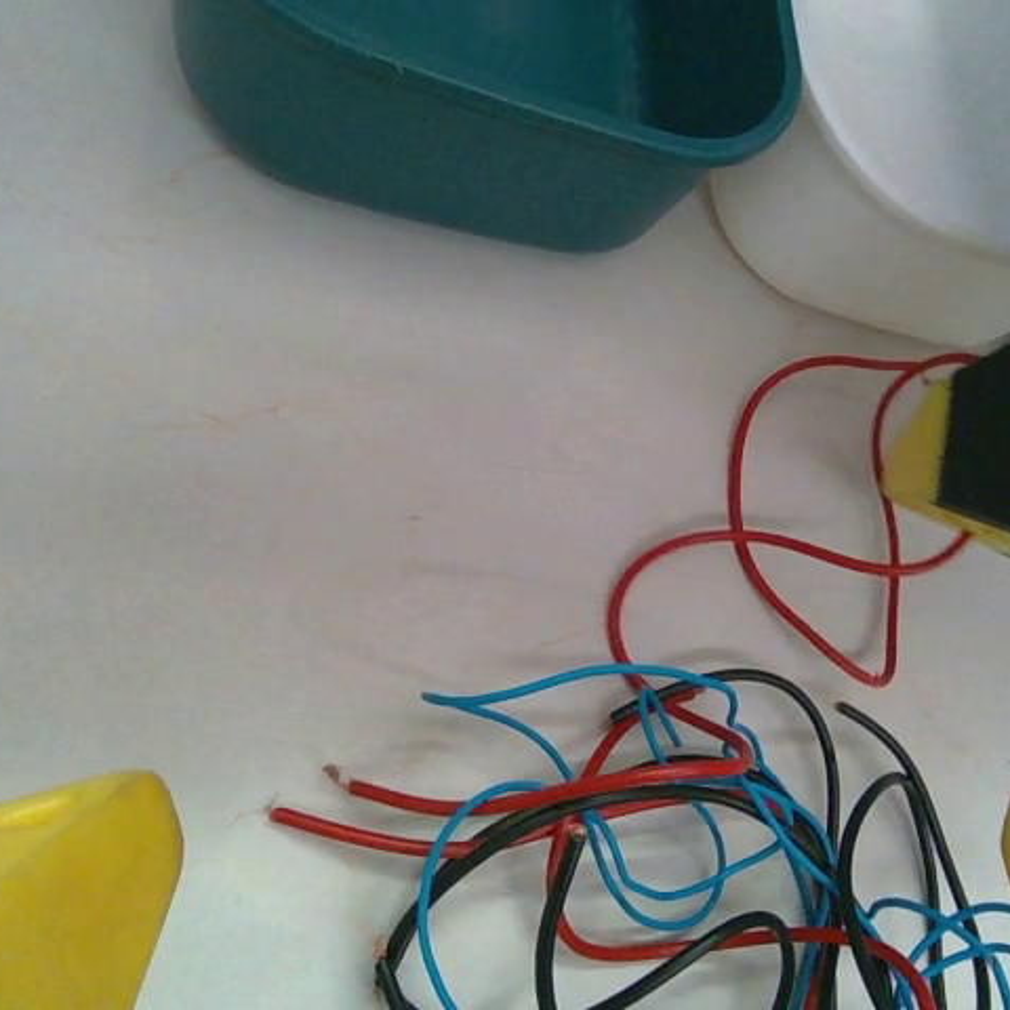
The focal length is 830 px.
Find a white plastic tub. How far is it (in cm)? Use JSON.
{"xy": [937, 173], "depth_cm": 35.7}
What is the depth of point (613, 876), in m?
0.20
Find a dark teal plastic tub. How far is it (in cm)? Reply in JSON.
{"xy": [548, 125], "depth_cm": 18.5}
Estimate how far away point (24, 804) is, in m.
0.08
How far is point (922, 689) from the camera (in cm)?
26.1
